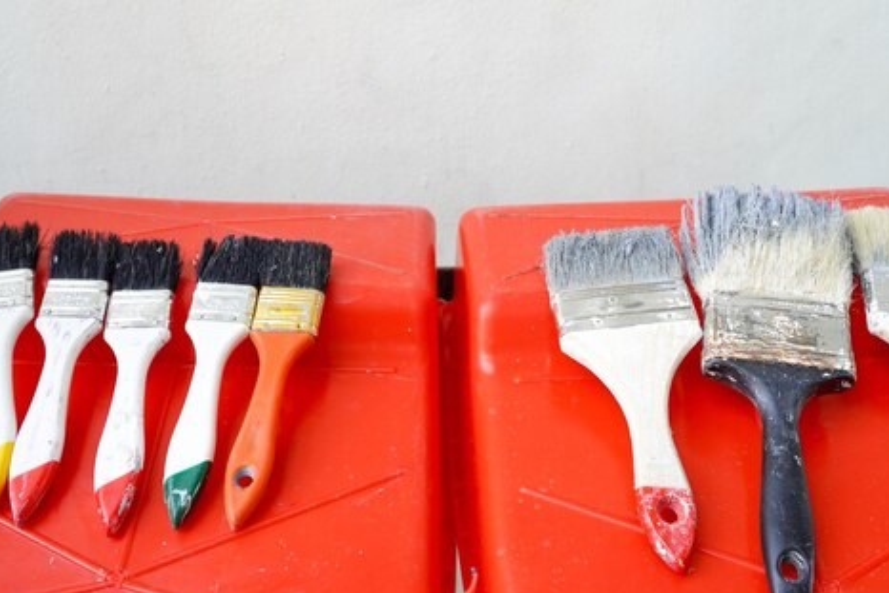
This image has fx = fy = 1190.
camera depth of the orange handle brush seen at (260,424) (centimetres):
67.6
